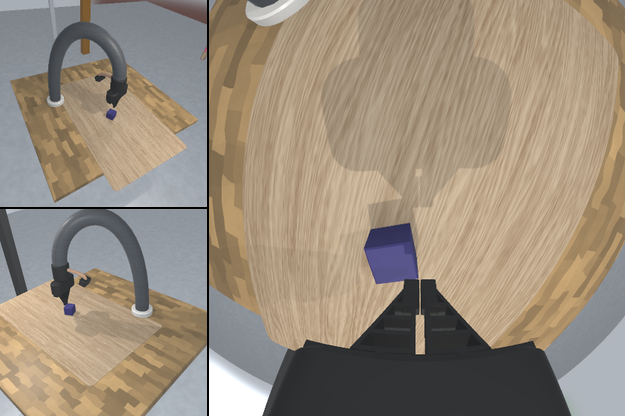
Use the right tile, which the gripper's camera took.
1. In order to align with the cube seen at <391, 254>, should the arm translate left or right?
The side of the gripper that the cube seen at <391, 254> is on is the left.
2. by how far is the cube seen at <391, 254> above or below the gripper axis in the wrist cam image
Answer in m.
The up/down move of the end effector in its own frame that lines it up with the cube seen at <391, 254> is 0.011 m up.
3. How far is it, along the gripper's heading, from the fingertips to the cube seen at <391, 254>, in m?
The along-axis distance from the fingertips to the cube seen at <391, 254> works out to 0.021 m.
